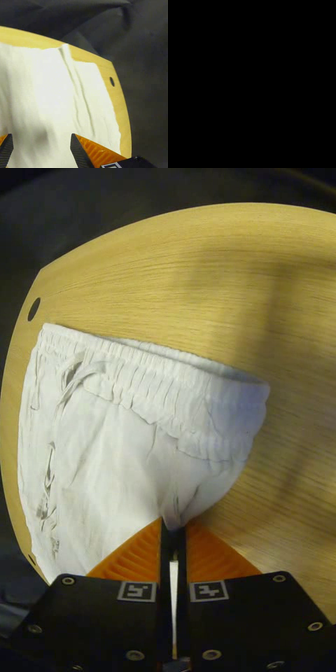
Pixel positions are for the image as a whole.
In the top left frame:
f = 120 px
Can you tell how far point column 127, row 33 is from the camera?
61.8 centimetres
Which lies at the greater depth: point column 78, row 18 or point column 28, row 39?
Point column 78, row 18
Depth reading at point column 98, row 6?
55.6 centimetres
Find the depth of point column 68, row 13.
56.1 centimetres
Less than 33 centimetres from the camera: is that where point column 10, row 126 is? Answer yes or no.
Yes
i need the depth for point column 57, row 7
50.7 centimetres
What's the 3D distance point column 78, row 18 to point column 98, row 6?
15.5 centimetres
